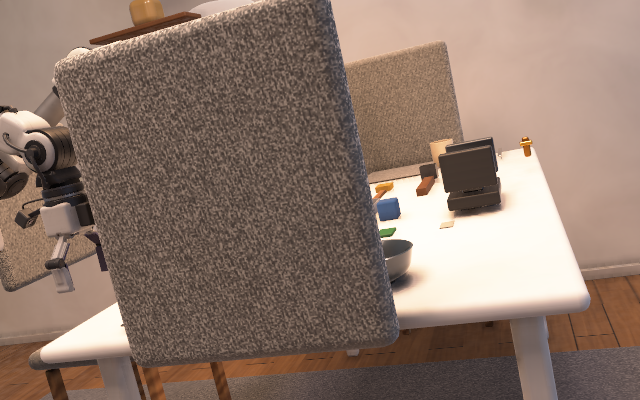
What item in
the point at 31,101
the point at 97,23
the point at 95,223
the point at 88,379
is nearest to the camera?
the point at 95,223

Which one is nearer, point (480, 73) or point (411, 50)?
point (411, 50)

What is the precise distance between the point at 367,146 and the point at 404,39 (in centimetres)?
69.4

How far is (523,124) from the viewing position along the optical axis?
2.833 meters

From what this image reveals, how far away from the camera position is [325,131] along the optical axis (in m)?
0.798

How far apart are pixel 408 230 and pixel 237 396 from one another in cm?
135.5

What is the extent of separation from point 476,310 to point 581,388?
1294 millimetres

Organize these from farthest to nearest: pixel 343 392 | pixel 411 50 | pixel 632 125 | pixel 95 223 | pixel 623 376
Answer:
pixel 632 125
pixel 411 50
pixel 343 392
pixel 623 376
pixel 95 223

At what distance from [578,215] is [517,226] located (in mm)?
1817

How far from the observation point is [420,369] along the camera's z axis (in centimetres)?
230.1

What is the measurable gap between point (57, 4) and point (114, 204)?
2.948m

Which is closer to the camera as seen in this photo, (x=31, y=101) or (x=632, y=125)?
(x=632, y=125)

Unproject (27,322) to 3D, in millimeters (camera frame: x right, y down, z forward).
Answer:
(-1887, 790, 3935)

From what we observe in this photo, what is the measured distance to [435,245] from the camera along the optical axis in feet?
3.990

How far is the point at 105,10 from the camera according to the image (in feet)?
10.893

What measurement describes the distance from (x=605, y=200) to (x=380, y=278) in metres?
2.326

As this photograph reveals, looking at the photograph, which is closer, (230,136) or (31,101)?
(230,136)

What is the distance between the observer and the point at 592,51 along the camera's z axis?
2689 millimetres

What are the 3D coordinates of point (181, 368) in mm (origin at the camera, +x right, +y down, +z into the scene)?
(-659, 802, 2903)

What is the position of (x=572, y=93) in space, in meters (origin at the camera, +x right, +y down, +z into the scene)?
(1.137, -0.480, 2.747)

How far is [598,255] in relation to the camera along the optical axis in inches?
112.52

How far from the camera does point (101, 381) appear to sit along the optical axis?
296.7 centimetres

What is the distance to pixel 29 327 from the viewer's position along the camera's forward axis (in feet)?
12.923
